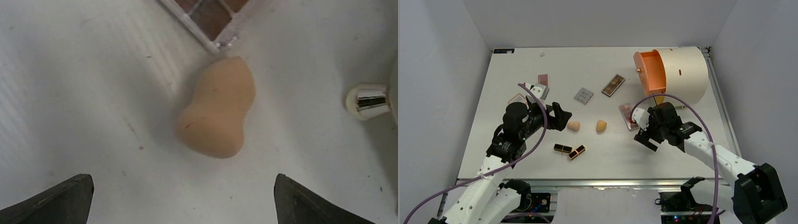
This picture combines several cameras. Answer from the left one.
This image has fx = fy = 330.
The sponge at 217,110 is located 4 cm from the end effector's fingertips.
